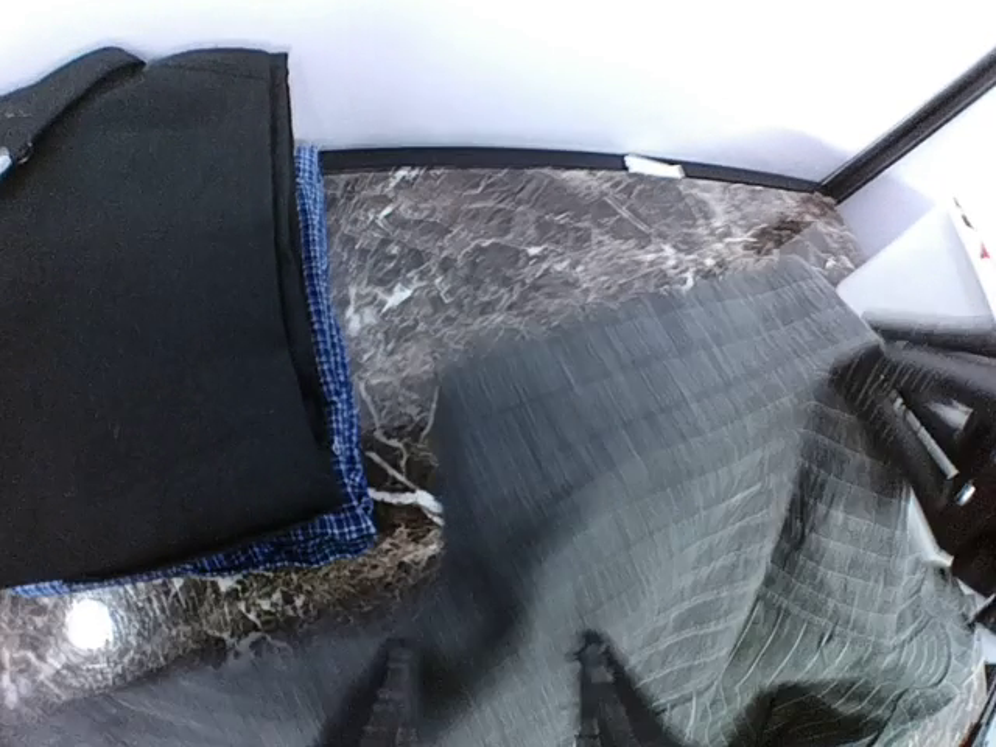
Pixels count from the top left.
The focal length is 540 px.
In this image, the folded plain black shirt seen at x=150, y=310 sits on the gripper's left.
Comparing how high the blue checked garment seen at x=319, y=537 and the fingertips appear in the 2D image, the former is higher.
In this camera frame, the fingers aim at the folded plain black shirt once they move up.
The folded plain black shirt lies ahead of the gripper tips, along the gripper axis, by 7.4 cm.
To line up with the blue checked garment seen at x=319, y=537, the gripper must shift left.
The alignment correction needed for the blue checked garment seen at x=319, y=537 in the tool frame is 6.6 cm to the left and 4.8 cm down.
